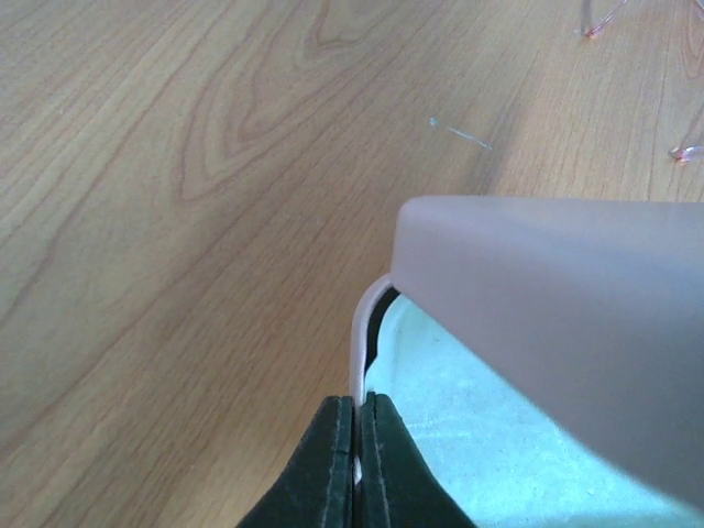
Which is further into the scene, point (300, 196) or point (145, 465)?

Checking point (300, 196) against point (145, 465), the farther from the camera turns out to be point (300, 196).

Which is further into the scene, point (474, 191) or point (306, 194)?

Checking point (474, 191) against point (306, 194), the farther from the camera turns out to be point (474, 191).

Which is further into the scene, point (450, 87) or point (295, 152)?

Checking point (450, 87) against point (295, 152), the farther from the camera turns out to be point (450, 87).

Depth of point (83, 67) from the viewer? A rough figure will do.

Along the camera's viewing axis, point (83, 67) is 155 millimeters out.

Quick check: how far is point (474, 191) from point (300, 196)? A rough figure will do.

The 3D distance between point (474, 191) and point (300, 196) comes to 80 millimeters.

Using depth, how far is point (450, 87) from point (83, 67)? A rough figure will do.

As the crow flies, point (450, 87) to point (83, 67) is 158 millimeters.

